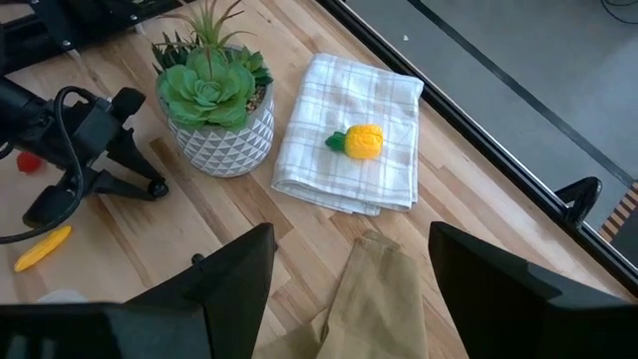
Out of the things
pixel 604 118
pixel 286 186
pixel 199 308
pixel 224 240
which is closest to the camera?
pixel 199 308

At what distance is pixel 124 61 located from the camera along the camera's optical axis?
0.517 meters

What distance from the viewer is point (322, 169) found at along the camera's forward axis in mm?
461

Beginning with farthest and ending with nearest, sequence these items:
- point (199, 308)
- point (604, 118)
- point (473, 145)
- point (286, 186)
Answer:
point (604, 118), point (473, 145), point (286, 186), point (199, 308)

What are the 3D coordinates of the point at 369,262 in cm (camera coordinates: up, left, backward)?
(-11.0, -5.8, -43.0)

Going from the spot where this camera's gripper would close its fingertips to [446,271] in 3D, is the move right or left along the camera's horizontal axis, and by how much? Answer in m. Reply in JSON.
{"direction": "right", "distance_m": 0.024}

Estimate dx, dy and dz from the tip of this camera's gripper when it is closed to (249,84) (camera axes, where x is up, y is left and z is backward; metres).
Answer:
(0.121, 0.092, -0.237)

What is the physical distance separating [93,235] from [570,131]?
2.138 metres

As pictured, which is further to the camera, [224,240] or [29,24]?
[29,24]

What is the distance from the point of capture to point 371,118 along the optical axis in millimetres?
507

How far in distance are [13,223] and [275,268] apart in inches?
12.95

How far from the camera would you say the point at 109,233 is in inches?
16.04

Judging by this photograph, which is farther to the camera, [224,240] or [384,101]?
[384,101]

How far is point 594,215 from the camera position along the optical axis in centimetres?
153.9

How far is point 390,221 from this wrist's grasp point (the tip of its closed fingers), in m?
0.367

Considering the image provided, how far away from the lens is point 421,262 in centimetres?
44.5

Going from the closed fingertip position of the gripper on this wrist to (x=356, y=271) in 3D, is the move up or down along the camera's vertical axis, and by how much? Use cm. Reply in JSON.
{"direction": "down", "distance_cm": 10.2}

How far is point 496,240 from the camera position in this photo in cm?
47.5

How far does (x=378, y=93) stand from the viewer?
1.735ft

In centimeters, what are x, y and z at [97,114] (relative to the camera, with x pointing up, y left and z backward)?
(6.6, 23.1, -32.4)

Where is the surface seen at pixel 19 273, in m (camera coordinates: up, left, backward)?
(-0.110, 0.359, -0.376)

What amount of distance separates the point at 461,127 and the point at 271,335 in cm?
43.1

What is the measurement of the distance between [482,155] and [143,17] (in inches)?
24.38

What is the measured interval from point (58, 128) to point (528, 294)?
0.423 meters

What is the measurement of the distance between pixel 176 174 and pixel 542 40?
240.1 cm

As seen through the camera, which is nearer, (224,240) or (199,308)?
(199,308)

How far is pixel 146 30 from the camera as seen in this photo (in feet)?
1.800
